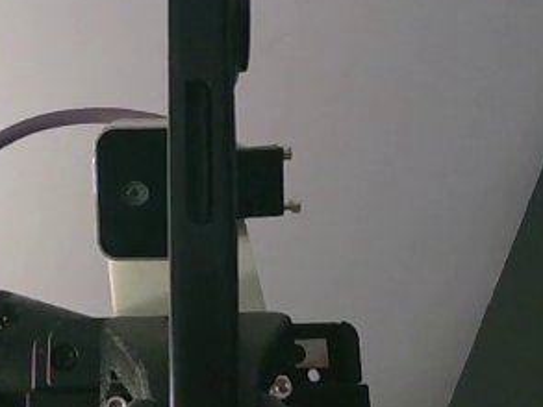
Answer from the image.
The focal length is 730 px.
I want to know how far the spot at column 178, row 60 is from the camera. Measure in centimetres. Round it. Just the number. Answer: 9
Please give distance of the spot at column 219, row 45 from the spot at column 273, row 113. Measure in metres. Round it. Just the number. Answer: 0.64
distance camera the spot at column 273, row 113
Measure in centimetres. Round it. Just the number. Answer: 73
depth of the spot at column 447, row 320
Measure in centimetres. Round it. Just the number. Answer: 76
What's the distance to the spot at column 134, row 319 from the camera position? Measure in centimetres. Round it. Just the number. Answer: 20
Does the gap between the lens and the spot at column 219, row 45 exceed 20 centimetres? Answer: No
